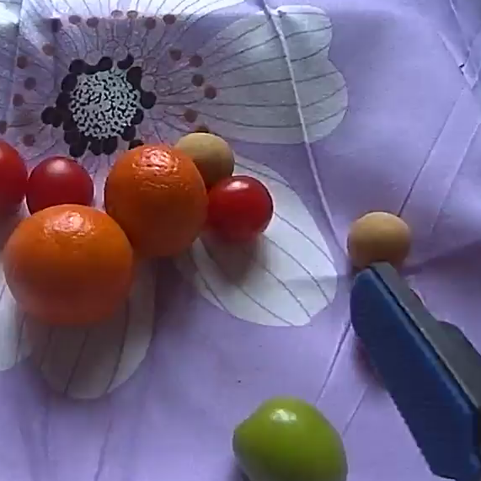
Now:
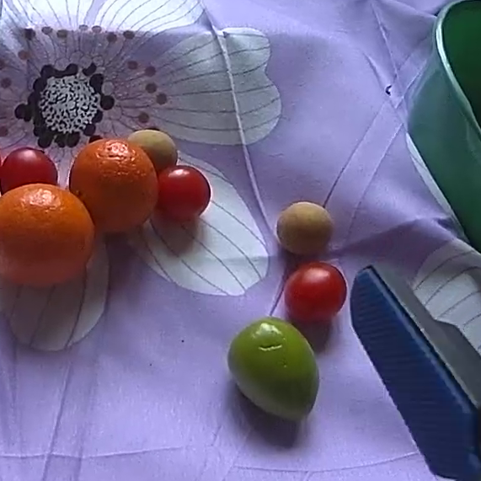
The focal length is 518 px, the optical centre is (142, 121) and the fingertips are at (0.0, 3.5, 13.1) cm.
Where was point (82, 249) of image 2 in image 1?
[121, 279]
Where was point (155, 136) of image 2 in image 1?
[204, 140]
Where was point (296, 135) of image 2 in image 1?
[367, 129]
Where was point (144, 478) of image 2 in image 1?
out of view
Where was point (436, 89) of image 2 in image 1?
out of view
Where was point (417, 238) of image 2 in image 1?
out of view
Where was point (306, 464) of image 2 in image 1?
out of view
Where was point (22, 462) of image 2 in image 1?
out of view
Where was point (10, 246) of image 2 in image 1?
[35, 280]
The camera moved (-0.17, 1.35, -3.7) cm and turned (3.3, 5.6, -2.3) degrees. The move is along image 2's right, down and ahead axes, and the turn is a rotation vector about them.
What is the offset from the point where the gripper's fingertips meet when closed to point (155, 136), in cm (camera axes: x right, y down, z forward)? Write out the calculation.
Match in image 1: (204, 140)
Lens distortion: small
Without the rotation = (204, 140) rotated by (-3.3, -5.6, 2.3) degrees = (152, 171)
Disparity in y = 171 - 136 = 35 px
Pixels from centre = 171 - 121 = 50 px
Depth = (focal length · move down - pixels from centre · move ahead) / disparity = (518 · 1.35 - 50 · (-3.7)) / 35 = (699.3 - (-185)) / 35 = 884.3 / 35 = 25.3 cm
Right of the camera = (x - centre x) · depth / focal length = (155 - 142) · 25.3 / 518 = 0.6 cm
Down from the camera = (y - centre y) · depth / focal length = (136 - 121) · 25.3 / 518 = 0.7 cm
Offset = (right, down, depth) - fingertips = (0.6, 0.7, 25.3) - (0.0, 3.5, 13.1) = (0.6, -2.8, 12.2) cm
Between the fingers? no
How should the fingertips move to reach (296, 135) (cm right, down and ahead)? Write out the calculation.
Match in image 1: (367, 129)
Lens distortion: noticeable, but triangulation still works here
Without the rotation = (367, 129) rotated by (-3.3, -5.6, 2.3) degrees = (309, 166)
Disparity in y = 166 - 135 = 31 px
Pixels from centre = 166 - 121 = 45 px
Depth = (focal length · move down - pixels from centre · move ahead) / disparity = (518 · 1.35 - 45 · (-3.7)) / 31 = (699.3 - (-166.5)) / 31 = 865.8 / 31 = 27.9 cm
Right of the camera ≈ 8.6 cm
Down from the camera ≈ 0.7 cm
Offset = (right, down, depth) - fingertips = (8.6, 0.7, 27.9) - (0.0, 3.5, 13.1) = (8.6, -2.8, 14.8) cm
Between the fingers? no
